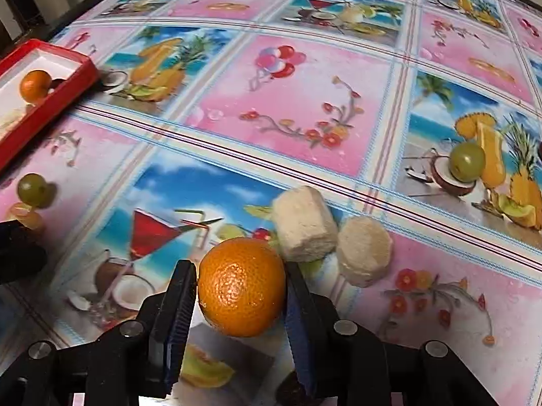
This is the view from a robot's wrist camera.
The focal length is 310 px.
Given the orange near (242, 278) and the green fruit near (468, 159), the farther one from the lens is the green fruit.
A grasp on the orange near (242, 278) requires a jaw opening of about 31 mm.
